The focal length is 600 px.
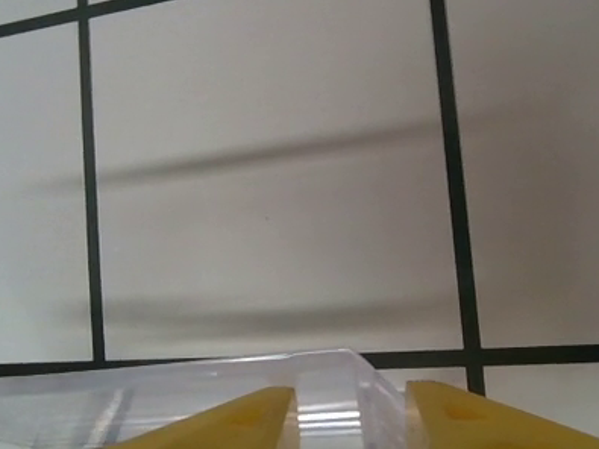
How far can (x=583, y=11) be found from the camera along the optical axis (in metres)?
0.13

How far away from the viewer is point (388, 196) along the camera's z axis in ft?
0.46

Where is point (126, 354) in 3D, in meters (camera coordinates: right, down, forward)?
(-0.046, 0.034, 0.165)

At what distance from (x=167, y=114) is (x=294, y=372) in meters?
0.07

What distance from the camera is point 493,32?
13.3 centimetres

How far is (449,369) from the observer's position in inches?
5.37

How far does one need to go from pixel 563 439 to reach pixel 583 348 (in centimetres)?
6.5

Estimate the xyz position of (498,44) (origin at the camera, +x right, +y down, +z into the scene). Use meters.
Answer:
(0.046, -0.041, 0.133)

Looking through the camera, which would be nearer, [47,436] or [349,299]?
[349,299]

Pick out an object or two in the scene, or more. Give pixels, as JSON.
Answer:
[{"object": "clear tray", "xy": [82, 407]}]

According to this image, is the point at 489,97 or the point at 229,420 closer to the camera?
the point at 229,420

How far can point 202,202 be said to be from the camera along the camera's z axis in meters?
0.16

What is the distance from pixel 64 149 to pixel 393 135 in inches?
3.71

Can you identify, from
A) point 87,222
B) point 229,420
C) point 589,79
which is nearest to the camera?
point 229,420

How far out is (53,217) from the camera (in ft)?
0.57

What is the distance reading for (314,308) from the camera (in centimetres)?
14.7

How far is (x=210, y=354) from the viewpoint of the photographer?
0.513 feet

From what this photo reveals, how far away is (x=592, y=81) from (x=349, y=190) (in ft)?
0.20
